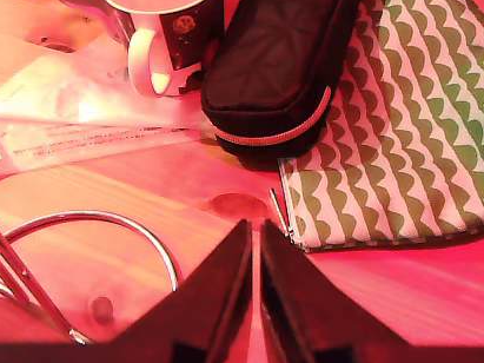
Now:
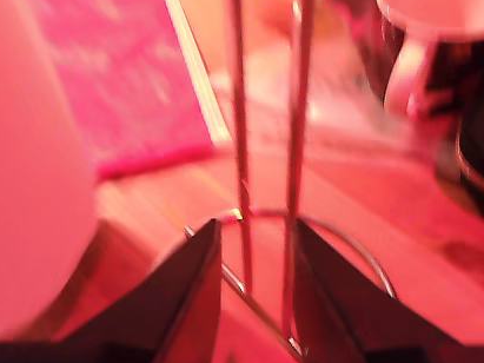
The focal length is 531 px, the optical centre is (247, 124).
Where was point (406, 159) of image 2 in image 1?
[175, 134]
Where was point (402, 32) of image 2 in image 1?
[132, 20]
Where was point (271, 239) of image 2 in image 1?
[51, 245]
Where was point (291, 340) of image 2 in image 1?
[72, 331]
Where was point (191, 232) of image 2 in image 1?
out of view
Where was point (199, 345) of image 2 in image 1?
on the gripper
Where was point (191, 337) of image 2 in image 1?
on the gripper
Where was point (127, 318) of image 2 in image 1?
on the gripper
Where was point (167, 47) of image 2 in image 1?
out of view
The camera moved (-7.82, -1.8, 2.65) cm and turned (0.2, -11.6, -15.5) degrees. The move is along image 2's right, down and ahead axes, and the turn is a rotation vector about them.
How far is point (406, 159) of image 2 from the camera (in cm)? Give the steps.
Same point in image 1: (175, 134)
Lens distortion: small
Without the rotation = (175, 134) rotated by (-0.2, 11.6, 15.5) degrees = (281, 131)
Shift in x = 281 - 406 = -125 px
Pixels from centre = 281 - 247 = 34 px
Depth = (focal length * move right - pixels from centre * move ahead) / shift = (531 * (-7.82) - 34 * 2.65) / (-125) = (-4152.42 - 90.1) / (-125) = -4242.52 / (-125) = 33.9 cm
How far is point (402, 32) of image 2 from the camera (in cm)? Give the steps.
Same point in image 1: (132, 20)
Lens distortion: small
Without the rotation = (132, 20) rotated by (-0.2, 11.6, 15.5) degrees = (271, 12)
Shift in x = 271 - 402 = -131 px
Pixels from centre = 271 - 247 = 24 px
Depth = (focal length * move right - pixels from centre * move ahead) / shift = (531 * (-7.82) - 24 * 2.65) / (-131) = (-4152.42 - 63.6) / (-131) = -4216.02 / (-131) = 32.2 cm
